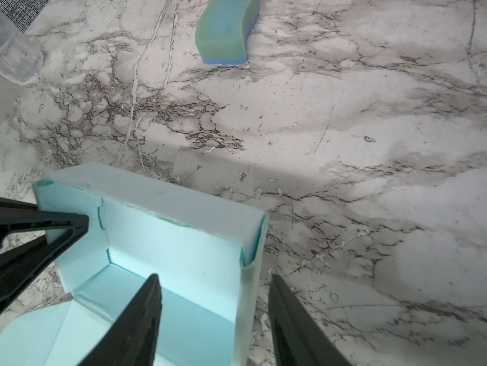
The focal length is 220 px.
[request] Is the green sponge block located at column 228, row 19 at a distance of at most 17 cm from the gripper's fingertips, in a straight line? Answer yes or no.
[reply] no
[request] Up or down: where is the green sponge block located at column 228, row 19 in the image relative to the paper box located at column 208, row 282?
[reply] up
[request] The paper box located at column 208, row 282 stays put; to reach it, must the green sponge block located at column 228, row 19 move farther from the camera or closer to it?
[reply] closer
